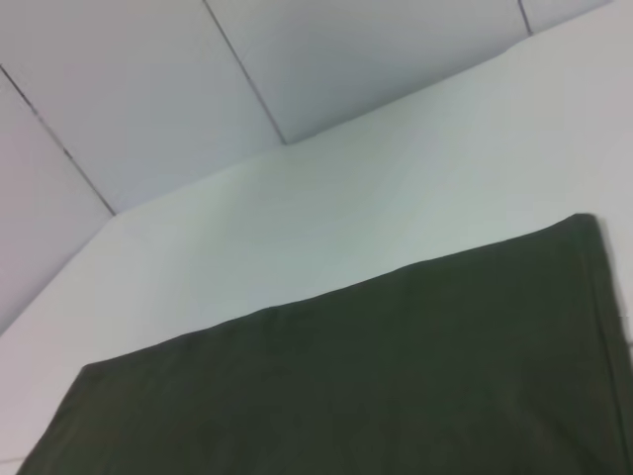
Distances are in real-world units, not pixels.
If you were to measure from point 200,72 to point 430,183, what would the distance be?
510 millimetres

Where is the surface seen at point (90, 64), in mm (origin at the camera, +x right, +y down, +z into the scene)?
(-385, -288, 1001)

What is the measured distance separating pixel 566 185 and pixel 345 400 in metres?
0.252

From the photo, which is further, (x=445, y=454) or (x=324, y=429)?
(x=324, y=429)

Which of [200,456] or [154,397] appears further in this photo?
[154,397]

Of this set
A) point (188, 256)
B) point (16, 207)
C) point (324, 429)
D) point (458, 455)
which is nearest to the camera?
point (458, 455)

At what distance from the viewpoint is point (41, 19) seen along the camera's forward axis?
97.2 centimetres

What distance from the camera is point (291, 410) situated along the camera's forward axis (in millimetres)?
429

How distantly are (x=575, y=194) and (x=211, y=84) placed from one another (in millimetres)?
665

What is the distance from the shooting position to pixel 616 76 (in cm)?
60.8

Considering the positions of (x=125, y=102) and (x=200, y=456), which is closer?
(x=200, y=456)

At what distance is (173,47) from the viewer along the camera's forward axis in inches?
37.47

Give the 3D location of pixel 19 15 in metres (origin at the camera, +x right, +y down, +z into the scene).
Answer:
(-0.491, -0.361, 0.976)

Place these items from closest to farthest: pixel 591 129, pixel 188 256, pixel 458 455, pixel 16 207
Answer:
pixel 458 455
pixel 591 129
pixel 188 256
pixel 16 207

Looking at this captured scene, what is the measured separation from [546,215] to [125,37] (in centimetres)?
75.4

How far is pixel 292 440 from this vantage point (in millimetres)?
401

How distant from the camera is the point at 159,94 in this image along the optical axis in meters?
1.007

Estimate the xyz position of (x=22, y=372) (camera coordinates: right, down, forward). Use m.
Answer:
(-0.381, 0.170, 0.766)

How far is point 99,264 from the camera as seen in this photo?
0.994 m

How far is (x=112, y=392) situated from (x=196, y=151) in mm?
558

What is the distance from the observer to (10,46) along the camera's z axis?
101.0 cm

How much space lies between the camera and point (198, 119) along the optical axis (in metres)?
1.019

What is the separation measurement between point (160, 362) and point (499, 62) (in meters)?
0.583
